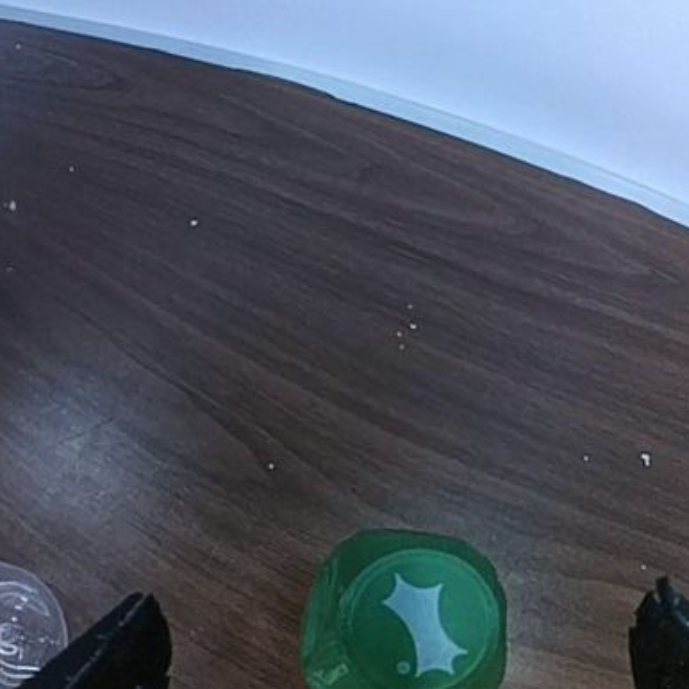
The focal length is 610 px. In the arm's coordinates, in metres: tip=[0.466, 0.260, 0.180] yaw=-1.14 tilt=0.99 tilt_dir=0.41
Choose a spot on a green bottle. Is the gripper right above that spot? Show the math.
Green bottle: pixel (406, 613)
Going straight down, the gripper lands at: (401, 635)
Offset right in the image ≈ 0.001 m
Offset up in the image ≈ 0.004 m
Image right, in the arm's axes = (cos(yaw), sin(yaw)) = (cos(-1.14), sin(-1.14)) = (0.418, -0.909)
Image up, in the arm's axes = (-sin(yaw), cos(yaw)) = (0.909, 0.418)
Move = offset right × image right + offset up × image up = 0.001 × (0.418, -0.909) + 0.004 × (0.909, 0.418) = (0.004, 0.001) m
New position = tip + move = (0.466, 0.260) + (0.004, 0.001) = (0.470, 0.261) m
Length of the move = √(0.004² + 0.001²) = 0.004 m
Lined up (within 0.02 m)? 0.004 < 0.02, so yes
